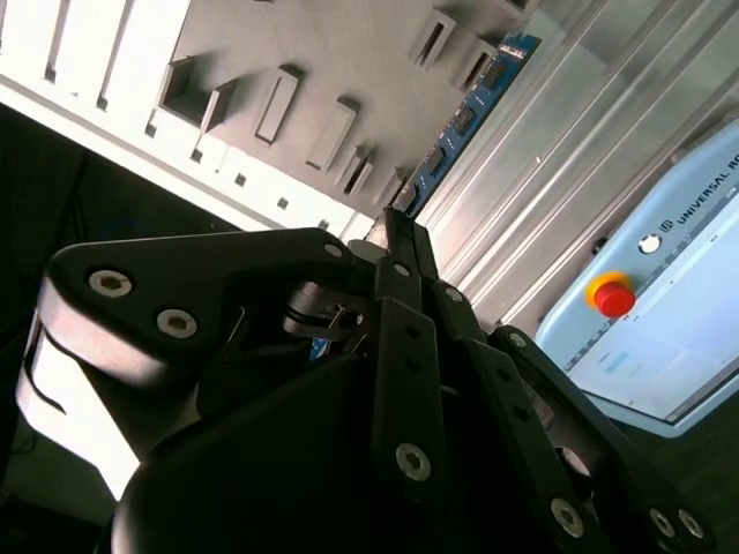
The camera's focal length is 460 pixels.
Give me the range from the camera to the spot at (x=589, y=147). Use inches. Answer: 14.2
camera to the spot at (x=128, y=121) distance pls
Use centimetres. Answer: 36.4
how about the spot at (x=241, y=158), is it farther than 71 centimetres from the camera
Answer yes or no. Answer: no
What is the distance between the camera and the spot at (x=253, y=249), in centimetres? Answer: 10.1
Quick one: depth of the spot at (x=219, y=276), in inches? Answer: 3.5
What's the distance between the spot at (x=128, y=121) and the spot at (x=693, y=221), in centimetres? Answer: 44.9
